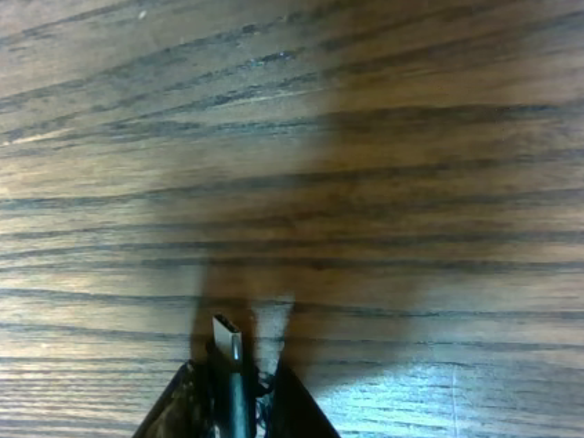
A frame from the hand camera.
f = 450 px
Is pixel (x=533, y=225) at less than 5 centimeters from the camera? no
What's the range from the camera to pixel (x=180, y=340)? Answer in a sentence. Seen from the camera, pixel (x=180, y=340) lies at a depth of 9.4 centimeters.
How far away does pixel (x=471, y=189) sit from the point where this was shot? Answer in a sentence. The image puts pixel (x=471, y=189) at a depth of 7.3 centimeters.
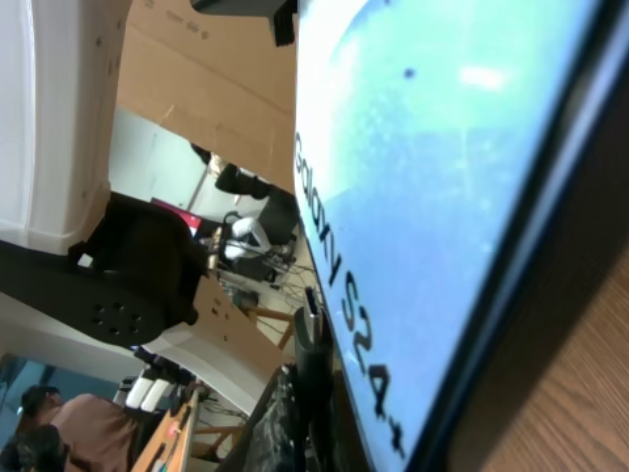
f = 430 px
Is pixel (x=282, y=390) at less than 6 centimeters from the camera? no
What's the range from the camera to pixel (x=97, y=88)? Answer in a sentence. Seen from the camera, pixel (x=97, y=88) lies at a depth of 22.5 centimeters.
How far away does pixel (x=42, y=163) sit from the point where this was shot? Answer in a sentence. The image puts pixel (x=42, y=163) at a depth of 23.5 centimeters.
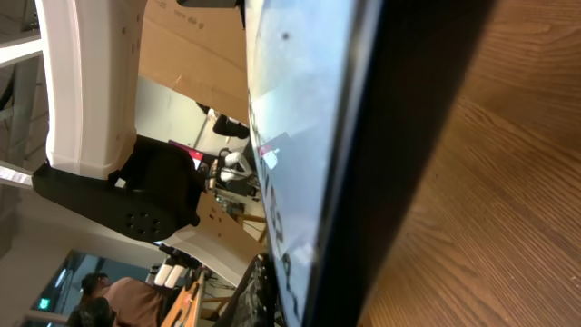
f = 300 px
Is pixel (x=122, y=203) at less than 20 centimeters from the camera? no
What's the range from the camera to pixel (x=172, y=102)? Answer in a sentence. Seen from the camera, pixel (x=172, y=102) lies at a depth of 355.7 centimeters.
How far away does pixel (x=555, y=264) sit from the point where this was shot? Answer in a sentence. The image puts pixel (x=555, y=264) at a depth of 28.1 centimeters.
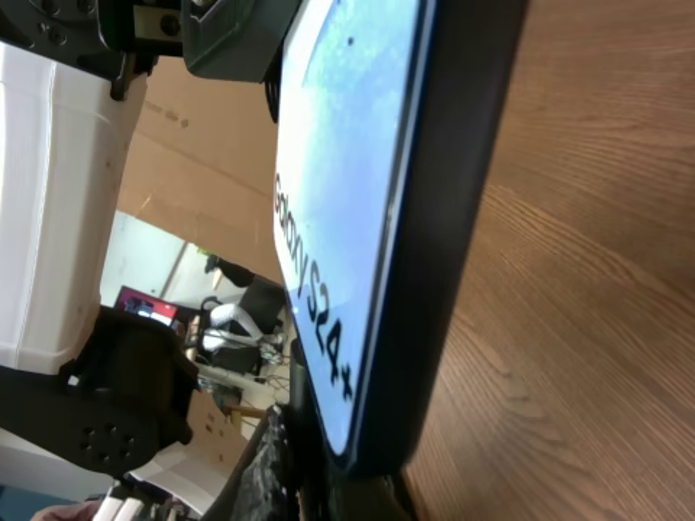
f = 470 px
Is pixel (x=563, y=181) at less than 100 centimeters from the camera? yes
What's the range from the camera to pixel (x=678, y=119)? Answer in a sentence. Seen from the camera, pixel (x=678, y=119) lies at a depth of 47.1 centimeters.
How far away does pixel (x=38, y=42) sit from the point where this was shot? Answer in a sentence. The image puts pixel (x=38, y=42) at a depth of 19.2 centimeters.
